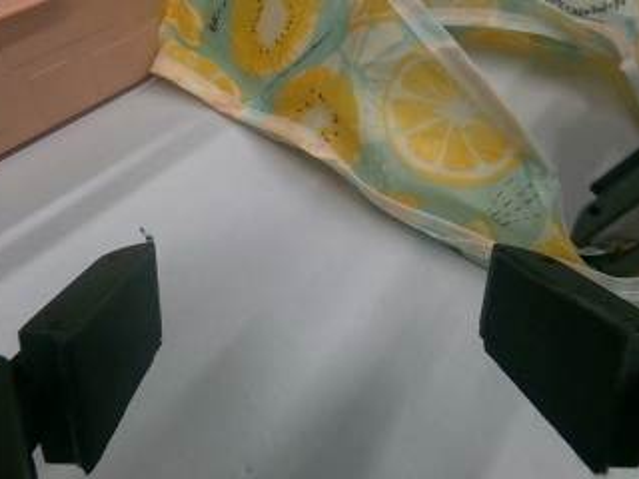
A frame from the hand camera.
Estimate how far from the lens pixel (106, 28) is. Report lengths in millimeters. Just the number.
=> 152
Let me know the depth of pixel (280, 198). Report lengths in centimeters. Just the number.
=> 16.4
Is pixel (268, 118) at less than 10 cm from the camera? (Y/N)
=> N
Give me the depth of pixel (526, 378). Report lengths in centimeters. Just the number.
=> 8.6
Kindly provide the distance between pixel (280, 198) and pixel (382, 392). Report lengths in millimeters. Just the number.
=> 77
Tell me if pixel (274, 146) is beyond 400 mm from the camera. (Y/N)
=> N
